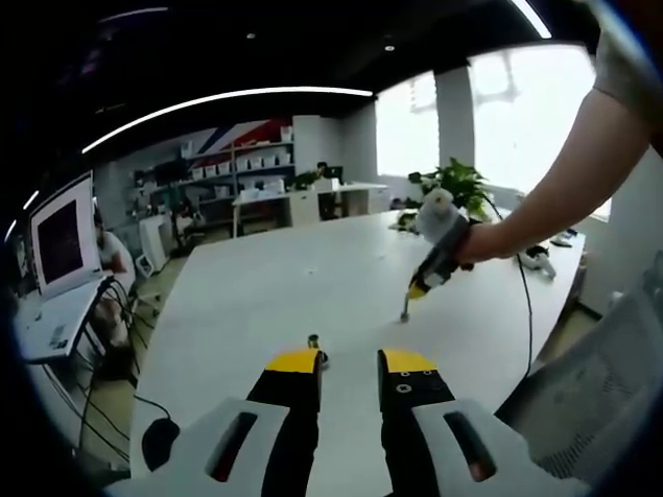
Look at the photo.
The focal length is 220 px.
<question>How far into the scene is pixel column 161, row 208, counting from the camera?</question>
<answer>~3.21 metres</answer>
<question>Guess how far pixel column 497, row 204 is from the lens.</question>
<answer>~2.05 metres</answer>
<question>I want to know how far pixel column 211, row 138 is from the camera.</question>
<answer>~4.63 metres</answer>
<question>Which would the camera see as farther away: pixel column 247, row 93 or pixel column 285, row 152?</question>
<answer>pixel column 285, row 152</answer>
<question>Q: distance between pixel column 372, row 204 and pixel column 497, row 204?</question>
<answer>~1.88 metres</answer>
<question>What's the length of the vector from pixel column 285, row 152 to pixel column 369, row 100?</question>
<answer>~2.47 metres</answer>
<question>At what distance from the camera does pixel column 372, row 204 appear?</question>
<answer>~3.38 metres</answer>
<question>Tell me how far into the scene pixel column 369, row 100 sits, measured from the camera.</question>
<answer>~4.15 metres</answer>
